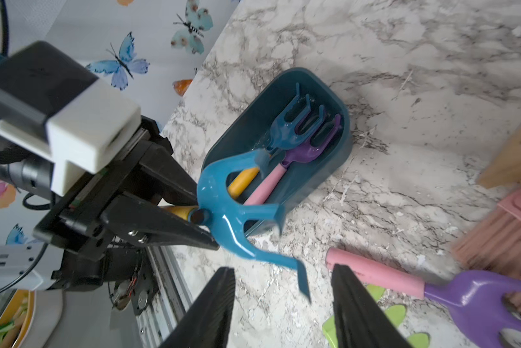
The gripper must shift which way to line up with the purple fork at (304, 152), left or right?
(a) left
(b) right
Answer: b
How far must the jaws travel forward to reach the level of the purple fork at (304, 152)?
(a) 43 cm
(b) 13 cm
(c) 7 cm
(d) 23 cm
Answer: d
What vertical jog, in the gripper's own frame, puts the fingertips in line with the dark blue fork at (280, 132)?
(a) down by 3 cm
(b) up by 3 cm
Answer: a
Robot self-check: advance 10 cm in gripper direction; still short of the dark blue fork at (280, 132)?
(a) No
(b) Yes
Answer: b
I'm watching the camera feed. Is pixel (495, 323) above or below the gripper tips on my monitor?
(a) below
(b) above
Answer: a
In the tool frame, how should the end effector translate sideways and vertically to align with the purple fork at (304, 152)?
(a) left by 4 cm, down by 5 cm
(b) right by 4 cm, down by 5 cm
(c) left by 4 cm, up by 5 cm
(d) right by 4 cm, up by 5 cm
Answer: b
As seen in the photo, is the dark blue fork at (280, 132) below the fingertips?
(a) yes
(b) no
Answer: b
